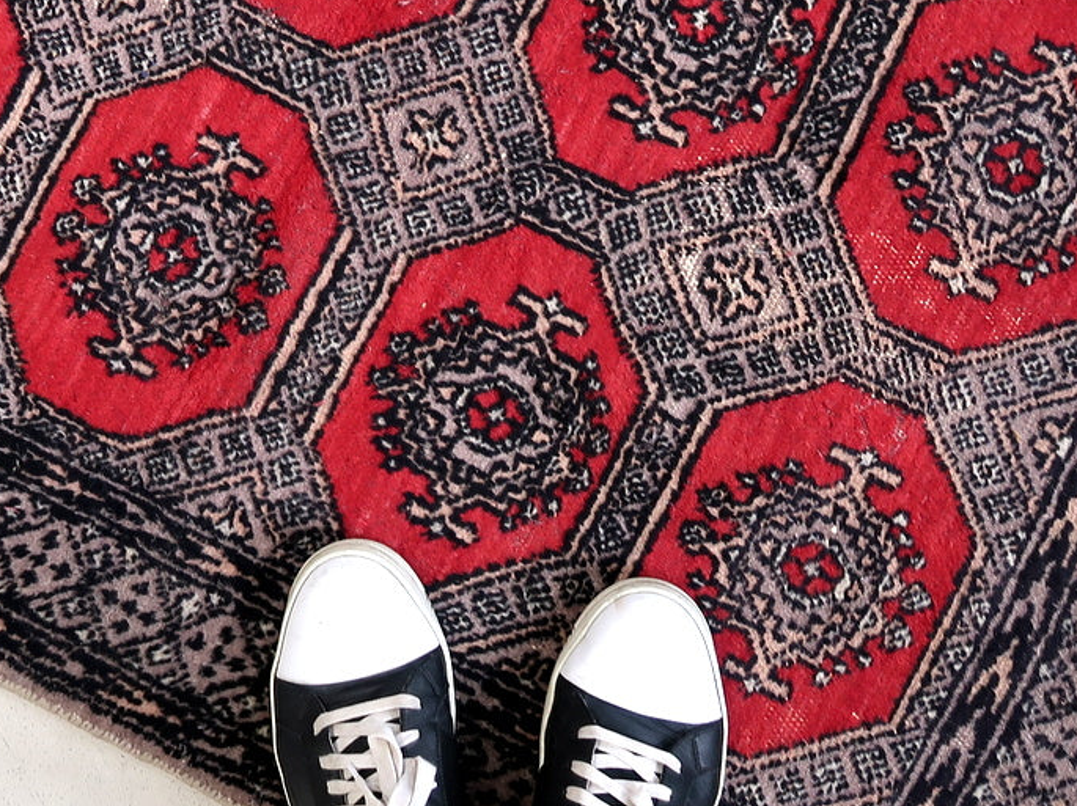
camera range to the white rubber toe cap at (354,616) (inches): 44.2
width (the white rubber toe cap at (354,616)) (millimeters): 99
